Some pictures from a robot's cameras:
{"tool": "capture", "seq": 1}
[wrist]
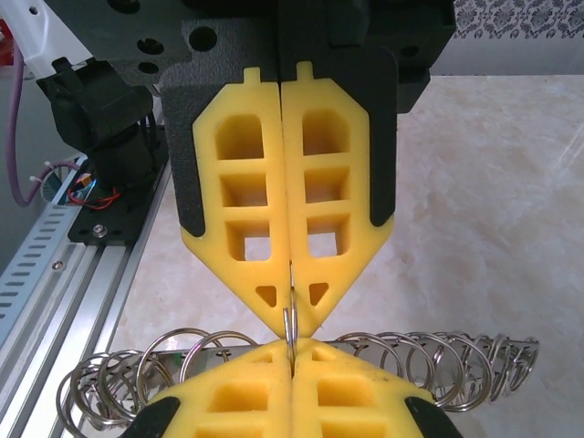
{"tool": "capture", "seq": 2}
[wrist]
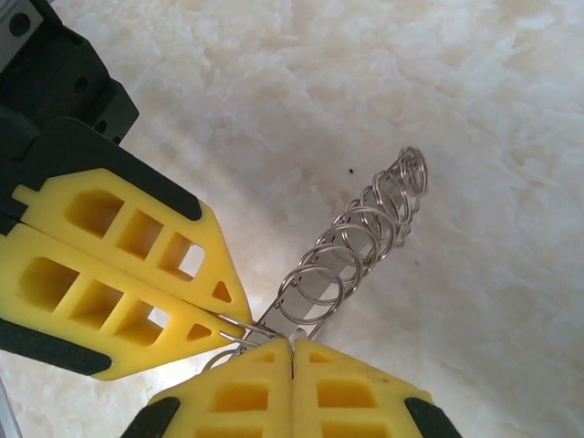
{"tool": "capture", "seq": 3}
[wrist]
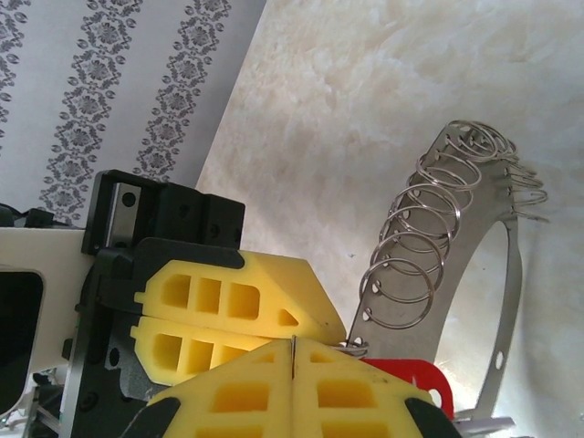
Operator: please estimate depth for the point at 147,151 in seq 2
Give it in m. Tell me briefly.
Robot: Approximately 0.324 metres.
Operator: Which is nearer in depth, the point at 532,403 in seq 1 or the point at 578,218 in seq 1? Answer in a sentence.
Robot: The point at 532,403 in seq 1 is closer to the camera.
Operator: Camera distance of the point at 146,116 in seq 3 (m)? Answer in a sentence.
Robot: I'd estimate 0.647 metres.
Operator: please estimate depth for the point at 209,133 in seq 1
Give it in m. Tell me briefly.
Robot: About 0.082 metres.
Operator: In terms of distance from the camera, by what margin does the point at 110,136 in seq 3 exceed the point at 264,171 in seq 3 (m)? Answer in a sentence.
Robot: The point at 110,136 in seq 3 is farther by 0.172 metres.
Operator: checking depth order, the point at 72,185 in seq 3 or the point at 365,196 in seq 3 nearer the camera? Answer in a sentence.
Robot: The point at 365,196 in seq 3 is in front.
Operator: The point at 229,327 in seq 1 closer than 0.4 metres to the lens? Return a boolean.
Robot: true
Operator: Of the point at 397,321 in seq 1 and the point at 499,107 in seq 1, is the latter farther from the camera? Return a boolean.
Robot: true
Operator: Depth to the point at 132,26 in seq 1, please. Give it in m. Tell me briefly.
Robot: Somewhere near 0.086 metres.
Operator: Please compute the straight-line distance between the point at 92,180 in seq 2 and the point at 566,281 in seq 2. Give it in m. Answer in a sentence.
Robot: I get 0.240 metres.
